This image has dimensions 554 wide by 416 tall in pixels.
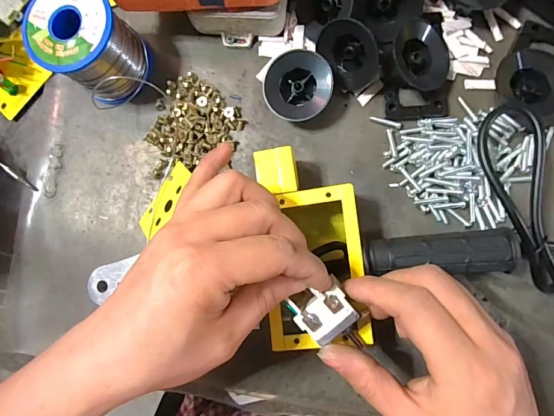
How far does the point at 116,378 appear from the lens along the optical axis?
0.504 feet

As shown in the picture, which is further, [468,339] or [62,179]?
[62,179]

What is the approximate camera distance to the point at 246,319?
17.3 cm

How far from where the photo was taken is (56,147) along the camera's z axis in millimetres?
291

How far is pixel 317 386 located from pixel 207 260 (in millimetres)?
159

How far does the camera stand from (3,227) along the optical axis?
289mm

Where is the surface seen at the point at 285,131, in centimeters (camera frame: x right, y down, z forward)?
(0.6, -5.9, 27.7)

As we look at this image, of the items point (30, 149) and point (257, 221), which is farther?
point (30, 149)

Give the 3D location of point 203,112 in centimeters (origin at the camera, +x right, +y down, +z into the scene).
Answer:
(-5.8, -7.5, 27.5)

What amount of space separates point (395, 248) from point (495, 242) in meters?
0.057

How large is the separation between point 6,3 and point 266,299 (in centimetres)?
32.2

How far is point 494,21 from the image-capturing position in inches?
10.62

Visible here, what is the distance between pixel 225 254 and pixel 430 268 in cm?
10.8

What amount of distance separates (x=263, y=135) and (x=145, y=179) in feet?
0.333

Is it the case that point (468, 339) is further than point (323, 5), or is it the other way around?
point (323, 5)

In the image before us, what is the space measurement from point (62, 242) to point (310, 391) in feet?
0.731

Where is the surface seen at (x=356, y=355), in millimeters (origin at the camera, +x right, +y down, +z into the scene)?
(40, 76, 187)

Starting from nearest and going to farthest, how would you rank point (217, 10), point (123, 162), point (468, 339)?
point (468, 339) < point (217, 10) < point (123, 162)

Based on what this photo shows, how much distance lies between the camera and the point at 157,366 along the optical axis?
15.2 cm

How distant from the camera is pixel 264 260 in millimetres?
160

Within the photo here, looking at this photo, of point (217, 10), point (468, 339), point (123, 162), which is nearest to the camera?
point (468, 339)

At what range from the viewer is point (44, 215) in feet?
0.922

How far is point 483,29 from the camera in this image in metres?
0.271
